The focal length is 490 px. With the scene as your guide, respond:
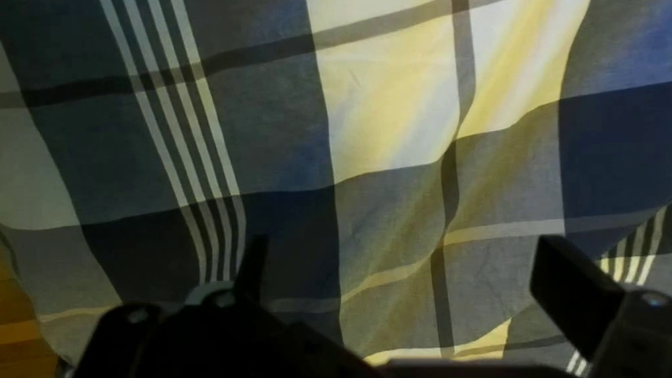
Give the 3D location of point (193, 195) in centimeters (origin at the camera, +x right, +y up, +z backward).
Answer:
(-8.5, -0.4, -28.5)

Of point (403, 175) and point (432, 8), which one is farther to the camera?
point (403, 175)

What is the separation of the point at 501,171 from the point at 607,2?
0.104 m

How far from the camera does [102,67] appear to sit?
24.1cm

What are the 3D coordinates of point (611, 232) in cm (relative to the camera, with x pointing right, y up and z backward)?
(16.9, -2.7, -30.9)

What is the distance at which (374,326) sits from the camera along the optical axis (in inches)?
12.56

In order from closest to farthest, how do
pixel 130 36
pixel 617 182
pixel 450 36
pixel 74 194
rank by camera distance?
1. pixel 130 36
2. pixel 450 36
3. pixel 74 194
4. pixel 617 182

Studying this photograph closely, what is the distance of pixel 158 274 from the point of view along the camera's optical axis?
1.021 feet

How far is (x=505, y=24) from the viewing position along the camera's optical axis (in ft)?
0.852

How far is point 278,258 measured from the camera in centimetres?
29.5

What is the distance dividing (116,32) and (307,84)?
0.318ft

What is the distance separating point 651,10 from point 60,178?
34.0 cm

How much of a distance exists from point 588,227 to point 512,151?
0.070 meters

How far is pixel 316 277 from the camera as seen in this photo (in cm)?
29.6

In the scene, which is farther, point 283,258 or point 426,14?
point 283,258

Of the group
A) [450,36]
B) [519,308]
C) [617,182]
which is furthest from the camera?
[519,308]

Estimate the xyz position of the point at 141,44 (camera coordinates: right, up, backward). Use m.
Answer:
(-0.096, 0.072, -0.238)

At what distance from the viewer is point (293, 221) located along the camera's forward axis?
28.8cm

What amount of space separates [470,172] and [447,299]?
0.297 feet

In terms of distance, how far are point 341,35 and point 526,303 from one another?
0.213 metres

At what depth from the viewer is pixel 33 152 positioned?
263 mm

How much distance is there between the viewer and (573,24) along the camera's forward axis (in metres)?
0.273
